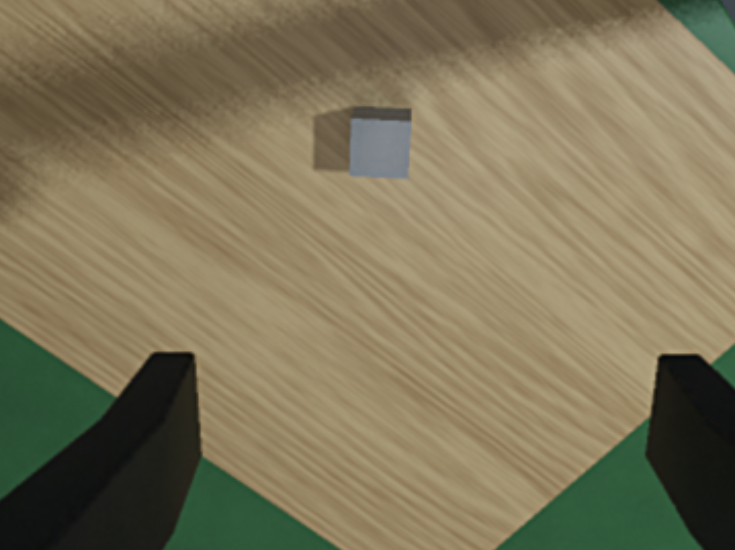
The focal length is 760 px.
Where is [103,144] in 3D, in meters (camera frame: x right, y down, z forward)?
(-0.161, -0.081, 0.461)

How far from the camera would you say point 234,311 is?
50.5 centimetres

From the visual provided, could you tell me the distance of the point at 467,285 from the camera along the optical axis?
0.49 meters

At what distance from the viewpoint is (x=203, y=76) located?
440mm

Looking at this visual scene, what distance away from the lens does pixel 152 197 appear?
18.66 inches

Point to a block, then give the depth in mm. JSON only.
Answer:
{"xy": [379, 142], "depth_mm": 417}

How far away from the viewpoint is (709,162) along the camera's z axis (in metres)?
0.44

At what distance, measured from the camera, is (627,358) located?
0.50 meters

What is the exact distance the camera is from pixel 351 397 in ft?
1.73

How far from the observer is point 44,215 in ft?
1.59
